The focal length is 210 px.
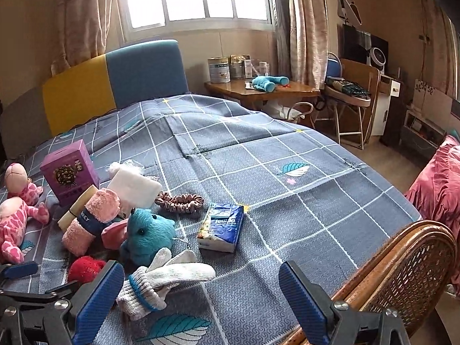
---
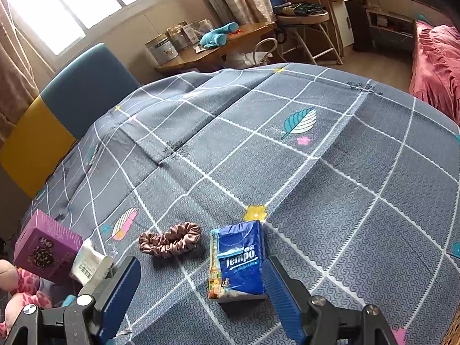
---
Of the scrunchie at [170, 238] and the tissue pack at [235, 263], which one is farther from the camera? The scrunchie
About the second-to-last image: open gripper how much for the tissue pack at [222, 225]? 54 millimetres
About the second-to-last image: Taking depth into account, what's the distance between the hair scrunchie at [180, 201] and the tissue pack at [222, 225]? 106 millimetres
